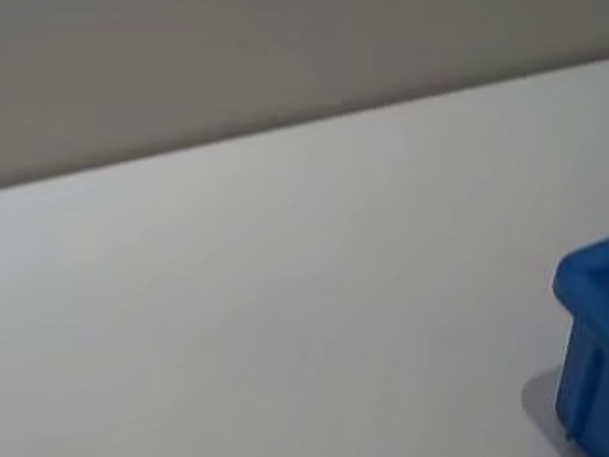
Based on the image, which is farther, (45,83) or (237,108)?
(237,108)

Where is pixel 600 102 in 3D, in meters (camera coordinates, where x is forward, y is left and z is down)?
(0.465, -0.182, -0.077)

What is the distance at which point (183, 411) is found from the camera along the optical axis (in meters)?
0.285

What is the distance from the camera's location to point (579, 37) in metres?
0.499

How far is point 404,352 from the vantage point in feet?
1.007

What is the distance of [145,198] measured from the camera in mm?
393

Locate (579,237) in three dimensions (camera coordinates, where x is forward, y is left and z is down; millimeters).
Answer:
(361, -133, 4)

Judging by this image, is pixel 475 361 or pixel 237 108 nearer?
pixel 475 361

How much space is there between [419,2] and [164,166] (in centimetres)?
17.4

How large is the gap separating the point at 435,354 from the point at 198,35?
0.710 feet

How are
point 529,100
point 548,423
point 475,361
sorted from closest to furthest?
point 548,423 < point 475,361 < point 529,100

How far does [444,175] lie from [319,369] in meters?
0.151

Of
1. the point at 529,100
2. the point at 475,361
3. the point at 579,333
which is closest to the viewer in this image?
the point at 579,333

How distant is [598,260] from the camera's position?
23.1cm

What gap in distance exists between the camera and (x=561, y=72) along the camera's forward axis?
0.496m

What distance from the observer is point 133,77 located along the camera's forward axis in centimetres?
41.4

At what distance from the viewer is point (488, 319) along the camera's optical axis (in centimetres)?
32.1

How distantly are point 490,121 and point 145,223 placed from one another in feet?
0.685

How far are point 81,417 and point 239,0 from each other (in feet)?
0.768

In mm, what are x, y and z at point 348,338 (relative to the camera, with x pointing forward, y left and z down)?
(314, -19, 46)

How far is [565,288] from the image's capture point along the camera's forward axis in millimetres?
227

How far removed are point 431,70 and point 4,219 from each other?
10.28 inches
